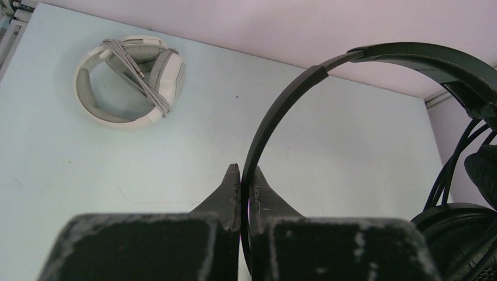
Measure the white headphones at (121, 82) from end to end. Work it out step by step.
Actual size ≈ 19.2 cm
Edge pixels: (74, 82), (183, 82)
Size in pixels = 183 - 74 = 109 px
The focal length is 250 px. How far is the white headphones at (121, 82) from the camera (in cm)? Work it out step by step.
Depth = focal length * actual size / size in pixels = 250 * 19.2 / 109 = 44.0 cm
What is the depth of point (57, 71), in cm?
49.2
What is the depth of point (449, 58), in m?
0.102
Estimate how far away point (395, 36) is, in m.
0.605
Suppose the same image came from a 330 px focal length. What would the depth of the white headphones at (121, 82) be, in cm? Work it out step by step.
Depth = focal length * actual size / size in pixels = 330 * 19.2 / 109 = 58.1 cm
